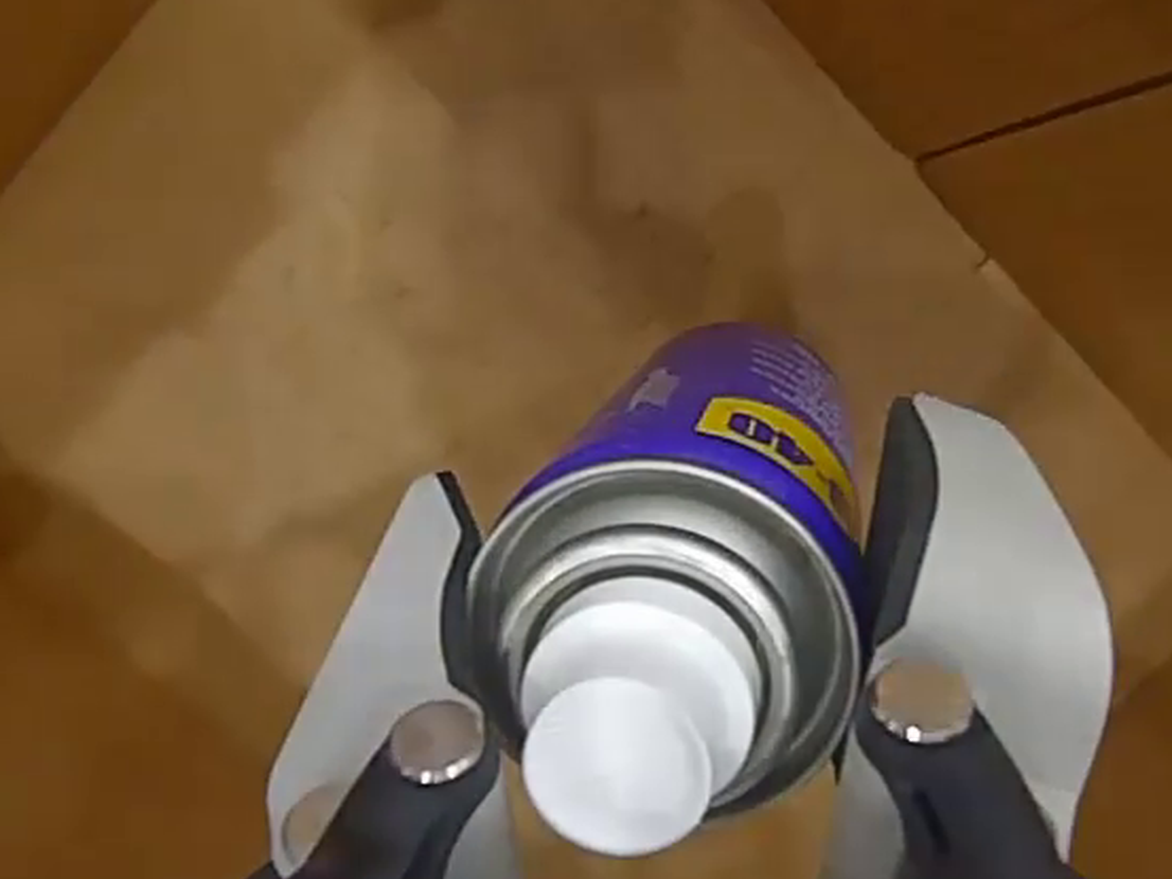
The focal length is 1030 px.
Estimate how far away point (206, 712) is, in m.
0.255
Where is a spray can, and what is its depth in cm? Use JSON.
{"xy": [660, 596], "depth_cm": 9.4}
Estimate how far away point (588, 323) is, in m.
0.248
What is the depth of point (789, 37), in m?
0.238
